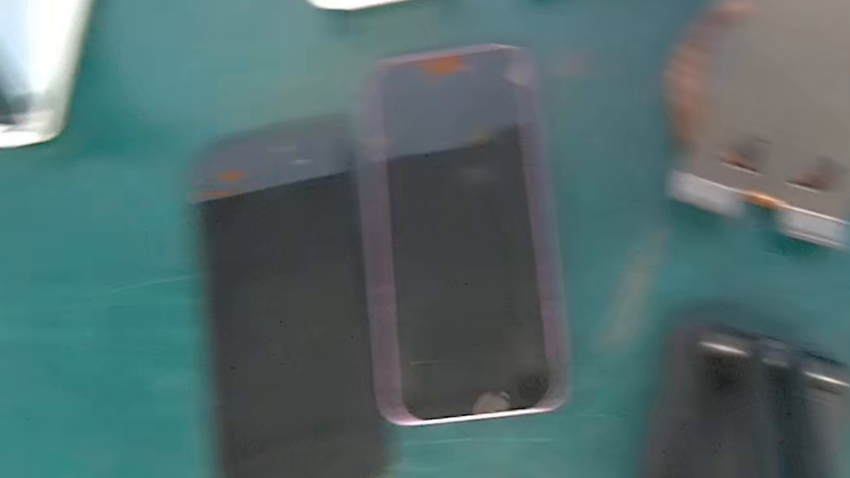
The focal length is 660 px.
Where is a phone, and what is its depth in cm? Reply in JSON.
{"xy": [460, 226], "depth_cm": 28.2}
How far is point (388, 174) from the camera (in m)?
0.288
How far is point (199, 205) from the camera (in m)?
0.294
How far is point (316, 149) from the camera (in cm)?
29.3
